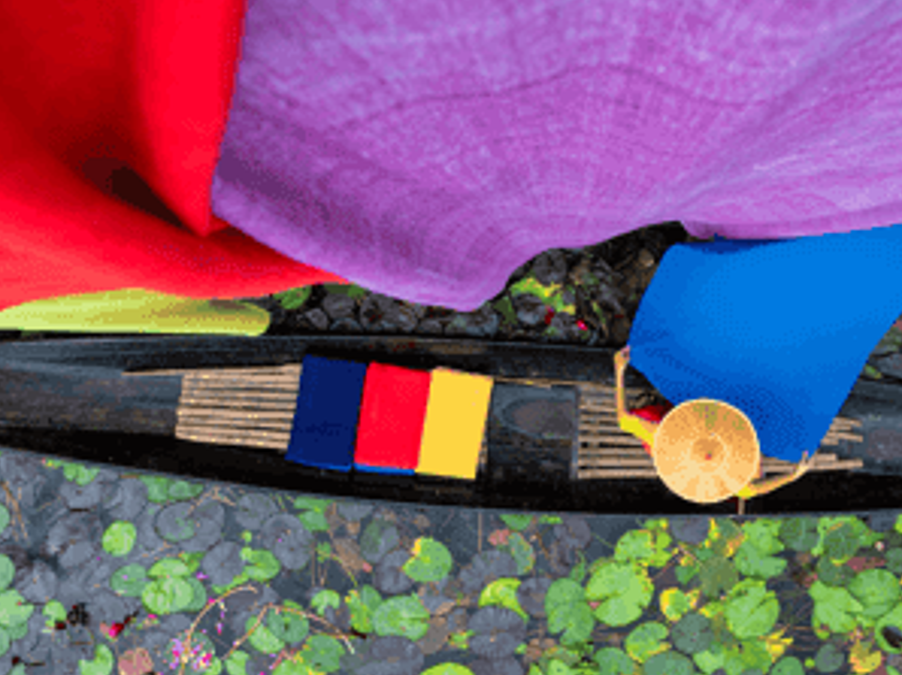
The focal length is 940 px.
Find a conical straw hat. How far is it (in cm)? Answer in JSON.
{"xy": [706, 452], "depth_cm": 368.0}
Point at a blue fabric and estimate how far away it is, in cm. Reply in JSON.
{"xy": [325, 413], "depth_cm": 389.8}
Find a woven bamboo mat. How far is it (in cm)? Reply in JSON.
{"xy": [640, 464], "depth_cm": 409.1}
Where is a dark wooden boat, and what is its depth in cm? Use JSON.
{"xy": [516, 446], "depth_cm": 403.5}
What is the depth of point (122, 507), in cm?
419.5
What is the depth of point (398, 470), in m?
3.959
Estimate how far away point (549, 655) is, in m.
4.259
